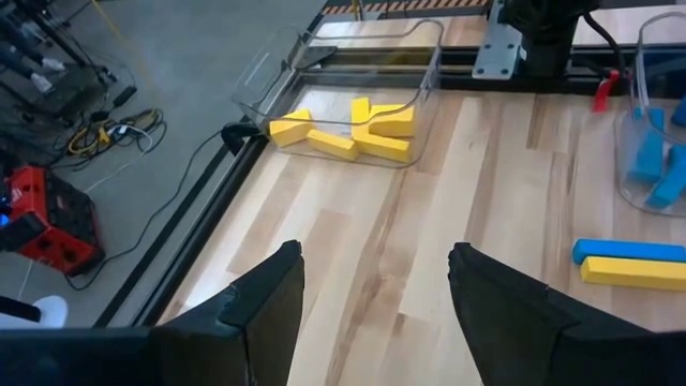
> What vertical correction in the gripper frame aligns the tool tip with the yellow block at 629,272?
102 millimeters down
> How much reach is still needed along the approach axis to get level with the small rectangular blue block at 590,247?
177 millimeters
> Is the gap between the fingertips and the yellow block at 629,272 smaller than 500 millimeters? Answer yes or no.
yes
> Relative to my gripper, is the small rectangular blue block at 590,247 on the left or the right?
right
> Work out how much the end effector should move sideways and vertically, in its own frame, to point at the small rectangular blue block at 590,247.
207 millimeters to the right, then 92 millimeters down
